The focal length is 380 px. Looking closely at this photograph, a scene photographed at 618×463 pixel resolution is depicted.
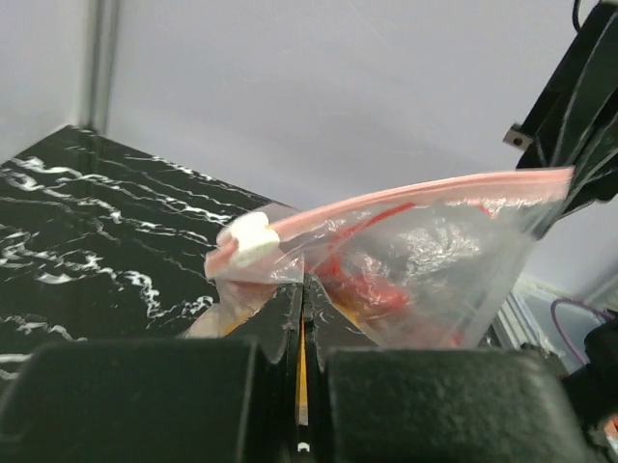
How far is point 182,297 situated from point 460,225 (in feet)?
1.04

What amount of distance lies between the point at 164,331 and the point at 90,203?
203mm

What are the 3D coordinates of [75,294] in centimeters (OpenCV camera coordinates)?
(-22.3, 5.7, 35.5)

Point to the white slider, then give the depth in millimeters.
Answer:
[249,239], 148 millimeters

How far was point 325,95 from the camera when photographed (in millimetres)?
586

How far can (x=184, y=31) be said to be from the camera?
0.54 m

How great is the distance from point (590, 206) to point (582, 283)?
0.20 m

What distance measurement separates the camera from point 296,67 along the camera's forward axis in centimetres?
56.3

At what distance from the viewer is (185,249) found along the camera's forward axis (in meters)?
0.46

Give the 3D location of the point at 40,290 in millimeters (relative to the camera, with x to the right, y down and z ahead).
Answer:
(-249, 51, 343)

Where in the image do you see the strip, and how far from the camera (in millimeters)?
[406,198], 156 millimeters

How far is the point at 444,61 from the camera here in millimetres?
554

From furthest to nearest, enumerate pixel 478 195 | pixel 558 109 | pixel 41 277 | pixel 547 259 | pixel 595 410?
pixel 547 259 → pixel 595 410 → pixel 41 277 → pixel 558 109 → pixel 478 195

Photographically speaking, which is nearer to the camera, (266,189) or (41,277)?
(41,277)

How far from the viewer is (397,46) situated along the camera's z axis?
545mm

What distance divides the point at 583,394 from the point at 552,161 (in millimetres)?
422

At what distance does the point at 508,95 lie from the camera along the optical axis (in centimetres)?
57.9

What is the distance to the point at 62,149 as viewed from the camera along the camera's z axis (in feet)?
1.67

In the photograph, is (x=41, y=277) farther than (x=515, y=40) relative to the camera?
No
